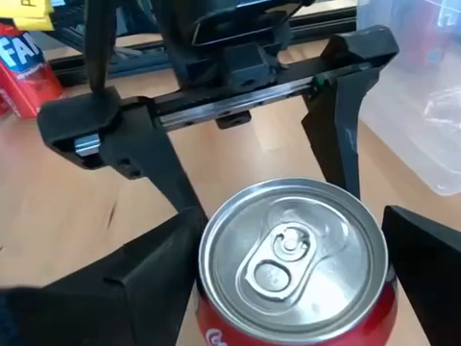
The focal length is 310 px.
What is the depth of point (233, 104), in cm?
16.8
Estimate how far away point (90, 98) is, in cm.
13.3
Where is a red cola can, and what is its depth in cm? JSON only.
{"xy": [298, 282], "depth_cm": 8.7}
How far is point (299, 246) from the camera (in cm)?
9.3
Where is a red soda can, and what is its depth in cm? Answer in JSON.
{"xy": [5, 52], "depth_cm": 34.4}
